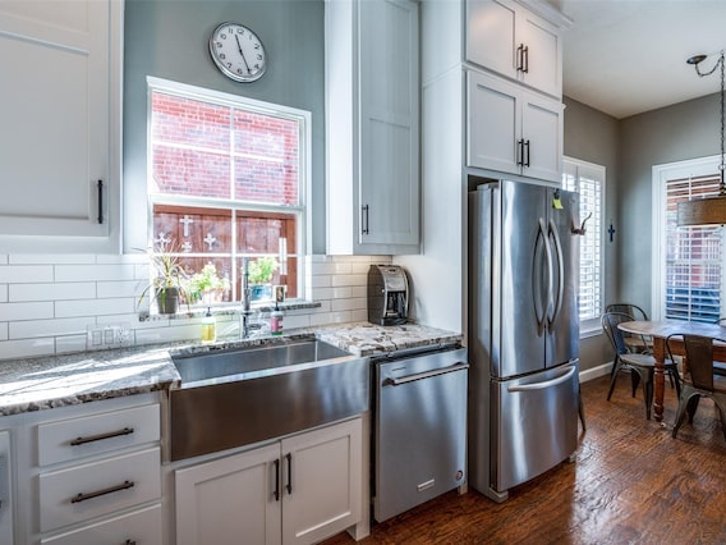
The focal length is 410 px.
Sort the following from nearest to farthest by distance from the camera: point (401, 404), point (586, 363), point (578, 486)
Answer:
point (401, 404) < point (578, 486) < point (586, 363)

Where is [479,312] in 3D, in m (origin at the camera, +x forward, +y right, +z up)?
(2.27, 0.65, -0.22)

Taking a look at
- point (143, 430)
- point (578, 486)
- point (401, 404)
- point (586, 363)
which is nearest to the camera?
point (143, 430)

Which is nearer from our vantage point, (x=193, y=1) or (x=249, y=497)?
(x=249, y=497)

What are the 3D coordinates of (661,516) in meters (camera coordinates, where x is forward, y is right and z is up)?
(2.15, 1.56, -1.27)

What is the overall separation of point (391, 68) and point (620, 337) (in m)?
3.29

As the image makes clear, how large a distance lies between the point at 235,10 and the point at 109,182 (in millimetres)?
1285

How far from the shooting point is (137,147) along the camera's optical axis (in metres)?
1.97

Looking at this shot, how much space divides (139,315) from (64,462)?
81cm

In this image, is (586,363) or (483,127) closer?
(483,127)

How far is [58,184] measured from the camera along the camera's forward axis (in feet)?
4.92

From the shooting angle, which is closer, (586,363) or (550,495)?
(550,495)

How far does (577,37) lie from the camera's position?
3.20 metres

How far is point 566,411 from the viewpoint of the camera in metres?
2.56

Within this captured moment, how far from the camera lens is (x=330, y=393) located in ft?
5.84

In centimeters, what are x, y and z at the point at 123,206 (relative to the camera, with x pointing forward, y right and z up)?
(194, -116, 32)

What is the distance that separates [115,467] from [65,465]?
14 cm

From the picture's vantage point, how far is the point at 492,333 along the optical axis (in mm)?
2223

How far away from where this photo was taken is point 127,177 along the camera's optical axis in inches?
76.8

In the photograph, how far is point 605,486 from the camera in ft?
7.95

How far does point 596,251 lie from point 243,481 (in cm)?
434

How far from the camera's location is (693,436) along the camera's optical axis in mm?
3092

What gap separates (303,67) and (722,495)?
137 inches
